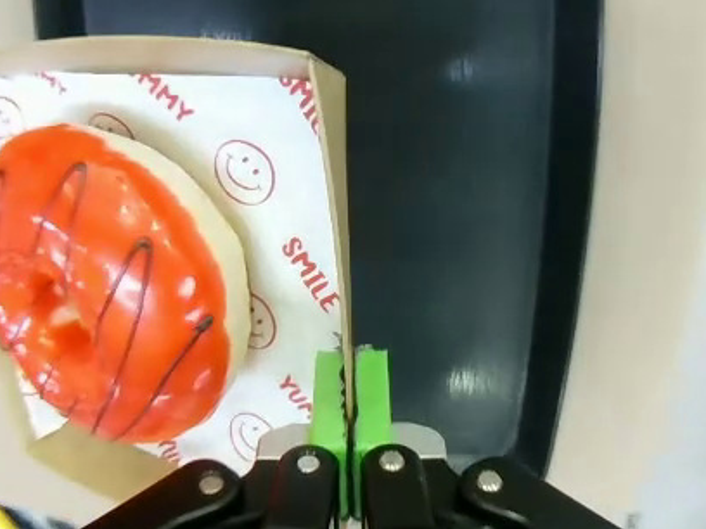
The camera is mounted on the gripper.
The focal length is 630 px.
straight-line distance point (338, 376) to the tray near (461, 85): 21 centimeters
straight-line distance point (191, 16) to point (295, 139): 20 centimeters
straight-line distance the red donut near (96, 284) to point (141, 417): 4 centimeters
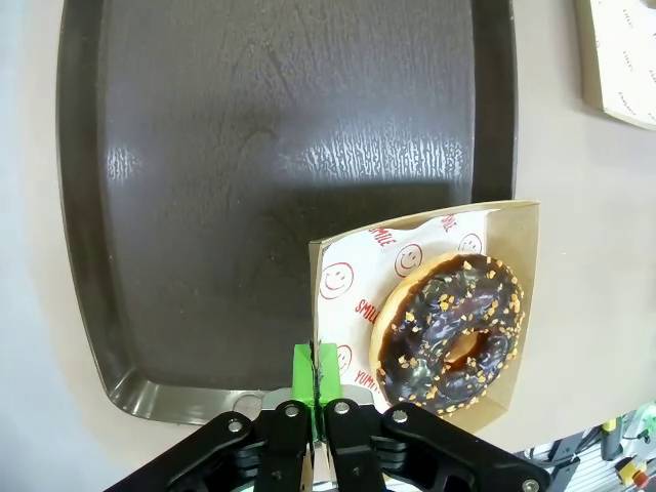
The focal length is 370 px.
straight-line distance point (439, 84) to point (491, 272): 12 centimeters
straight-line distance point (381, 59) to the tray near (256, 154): 10 centimeters
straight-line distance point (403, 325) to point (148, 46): 22 centimeters
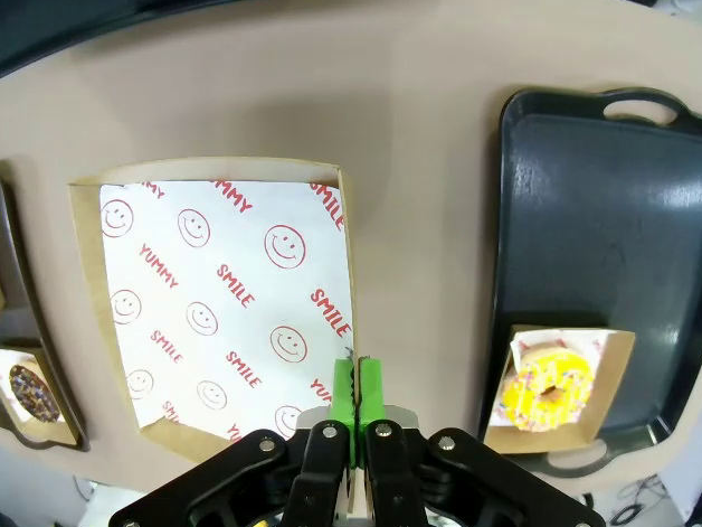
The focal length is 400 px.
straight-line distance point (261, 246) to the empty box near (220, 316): 4 centimeters
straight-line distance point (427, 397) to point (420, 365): 4 centimeters
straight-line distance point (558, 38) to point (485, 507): 34 centimeters
